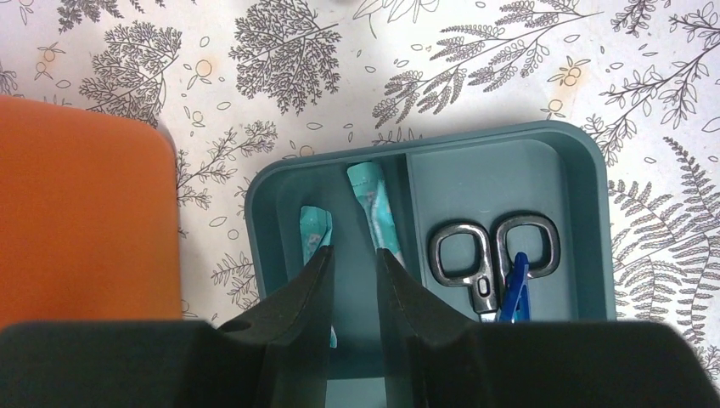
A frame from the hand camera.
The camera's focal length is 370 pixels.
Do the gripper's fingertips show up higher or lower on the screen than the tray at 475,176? The gripper's fingertips are lower in the 2D image.
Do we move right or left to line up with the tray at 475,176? Looks like right.
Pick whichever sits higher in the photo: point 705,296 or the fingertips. In the photo, the fingertips appear higher than point 705,296.
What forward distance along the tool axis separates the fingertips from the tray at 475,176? Estimated 1.8 inches.
